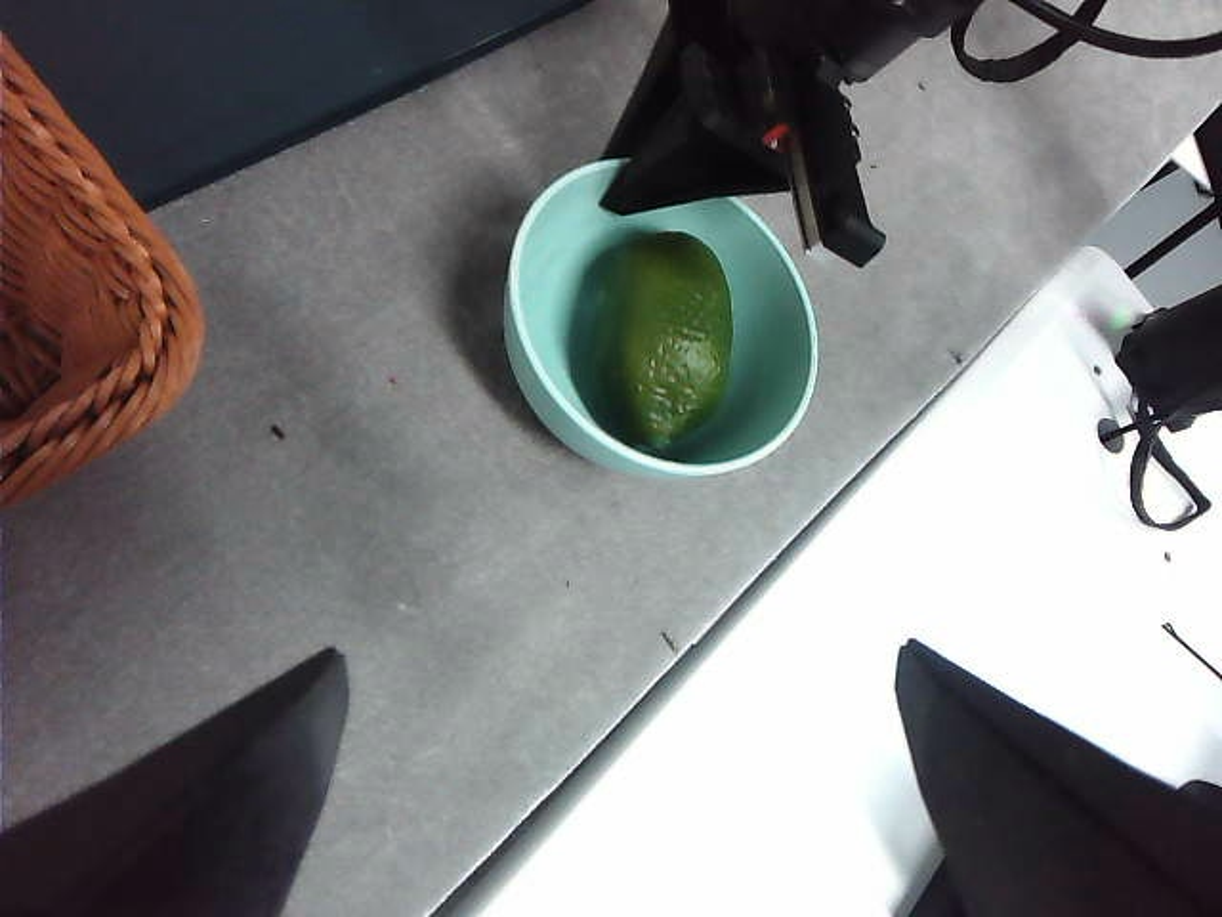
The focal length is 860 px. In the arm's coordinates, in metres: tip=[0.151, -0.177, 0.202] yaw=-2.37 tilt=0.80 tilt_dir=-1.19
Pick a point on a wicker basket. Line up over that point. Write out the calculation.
Wicker basket: at (100, 304)
Where the gripper would land: (421, 740)
Gap right in the picture ≈ -0.104 m
Gap up in the picture ≈ 0.107 m
Picture right, in the arm's axes = (cos(yaw), sin(yaw)) = (cos(-2.37), sin(-2.37)) = (-0.717, -0.697)
Picture up, in the arm's axes = (-sin(yaw), cos(yaw)) = (0.697, -0.717)
Move = gap right × picture right + gap up × picture up = -0.104 × (-0.717, -0.697) + 0.107 × (0.697, -0.717) = (0.149, -0.004) m
Goal = tip + move = (0.151, -0.177) + (0.149, -0.004) = (0.300, -0.181) m
Length of the move = √(0.149² + (-0.004)²) = 0.149 m
Lined up before the move (within 0.02 m)? 0.149 ≥ 0.02, so no
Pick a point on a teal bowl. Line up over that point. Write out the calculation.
Teal bowl: at (566, 230)
Where the gripper would land: (421, 740)
Gap right in the picture ≈ 0.031 m
Gap up in the picture ≈ 0.177 m
Picture right, in the arm's axes = (cos(yaw), sin(yaw)) = (cos(-2.37), sin(-2.37)) = (-0.717, -0.697)
Picture up, in the arm's axes = (-sin(yaw), cos(yaw)) = (0.697, -0.717)
Move = gap right × picture right + gap up × picture up = 0.031 × (-0.717, -0.697) + 0.177 × (0.697, -0.717) = (0.101, -0.149) m
Goal = tip + move = (0.151, -0.177) + (0.101, -0.149) = (0.252, -0.326) m
Length of the move = √(0.101² + (-0.149)²) = 0.180 m
Lined up before the move (within 0.02 m)? 0.180 ≥ 0.02, so no
